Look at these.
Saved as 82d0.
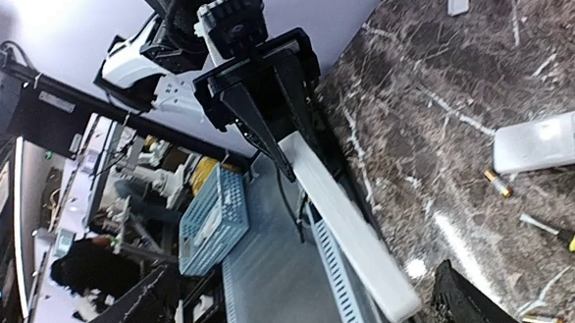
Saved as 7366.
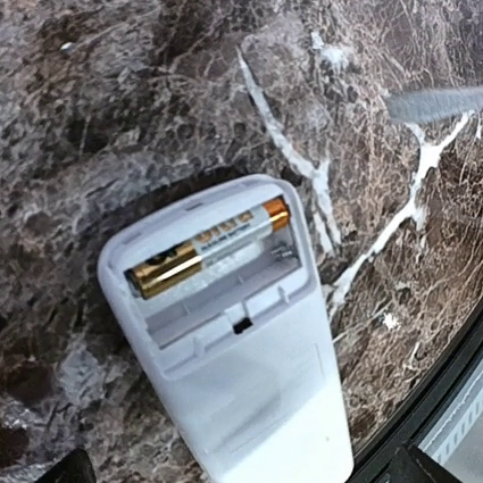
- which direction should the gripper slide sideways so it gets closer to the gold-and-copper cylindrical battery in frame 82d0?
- right
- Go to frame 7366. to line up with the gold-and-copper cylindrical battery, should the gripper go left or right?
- left
